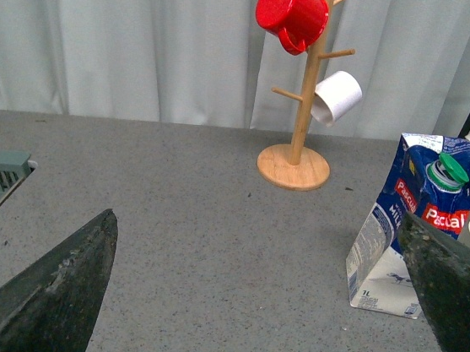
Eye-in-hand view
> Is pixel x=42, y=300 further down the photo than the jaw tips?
Yep
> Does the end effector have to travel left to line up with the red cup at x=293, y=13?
Nope
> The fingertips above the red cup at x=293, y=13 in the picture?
Nope
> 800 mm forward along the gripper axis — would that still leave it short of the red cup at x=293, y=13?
Nope
